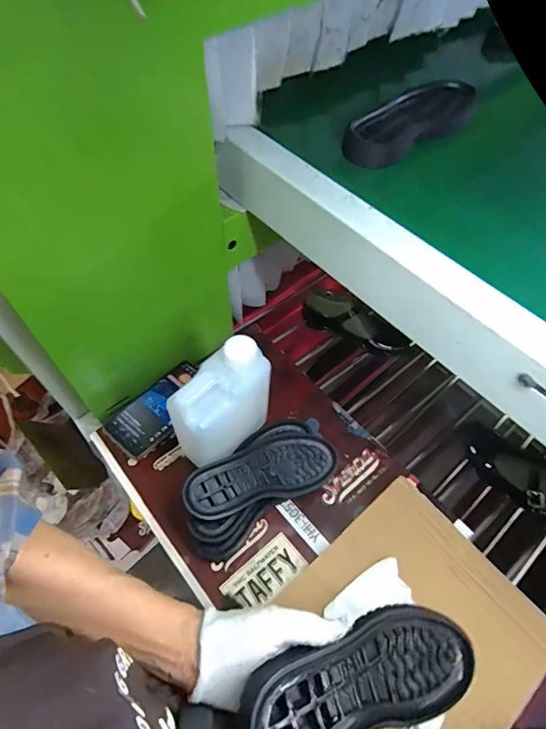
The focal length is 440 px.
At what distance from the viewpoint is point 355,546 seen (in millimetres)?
578

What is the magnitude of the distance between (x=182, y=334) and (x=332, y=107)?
0.401 meters

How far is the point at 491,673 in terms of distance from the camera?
1.681ft

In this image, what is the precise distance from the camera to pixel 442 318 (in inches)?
16.48

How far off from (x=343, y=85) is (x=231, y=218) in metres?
0.264

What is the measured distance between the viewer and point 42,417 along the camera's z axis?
1.335 metres

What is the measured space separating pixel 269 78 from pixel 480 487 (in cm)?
76.7

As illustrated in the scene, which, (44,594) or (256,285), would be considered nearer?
(44,594)

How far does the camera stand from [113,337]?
0.637m

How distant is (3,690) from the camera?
17.3 cm

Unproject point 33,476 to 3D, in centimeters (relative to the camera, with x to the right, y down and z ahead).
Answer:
(-67.8, 31.7, 123.8)

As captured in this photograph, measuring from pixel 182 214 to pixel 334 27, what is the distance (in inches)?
11.26

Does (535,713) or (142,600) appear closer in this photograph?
(142,600)

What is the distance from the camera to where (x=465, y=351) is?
1.344 feet

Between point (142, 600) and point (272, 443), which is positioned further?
point (272, 443)

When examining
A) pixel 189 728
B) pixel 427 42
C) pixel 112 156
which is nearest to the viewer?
pixel 189 728

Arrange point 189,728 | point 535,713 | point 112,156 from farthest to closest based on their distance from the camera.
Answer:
point 535,713
point 112,156
point 189,728

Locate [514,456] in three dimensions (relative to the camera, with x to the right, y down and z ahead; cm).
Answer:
(35.6, 13.5, 64.4)

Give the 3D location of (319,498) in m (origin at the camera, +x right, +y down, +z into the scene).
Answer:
(0.067, 0.191, 0.624)

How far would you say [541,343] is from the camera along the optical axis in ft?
1.197

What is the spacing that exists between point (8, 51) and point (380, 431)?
666mm

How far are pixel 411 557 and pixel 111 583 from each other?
15.93 inches

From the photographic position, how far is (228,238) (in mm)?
586
